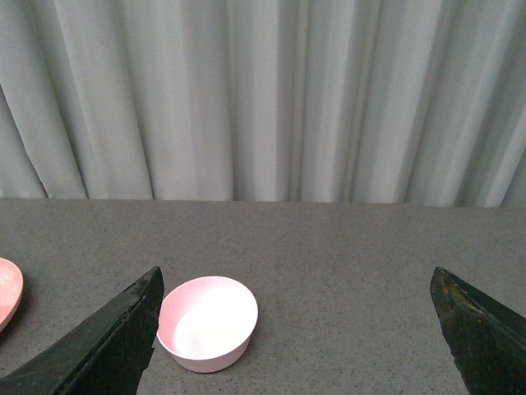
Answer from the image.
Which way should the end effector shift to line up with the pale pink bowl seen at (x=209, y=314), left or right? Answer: left
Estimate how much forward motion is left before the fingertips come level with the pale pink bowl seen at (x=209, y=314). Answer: 232 millimeters
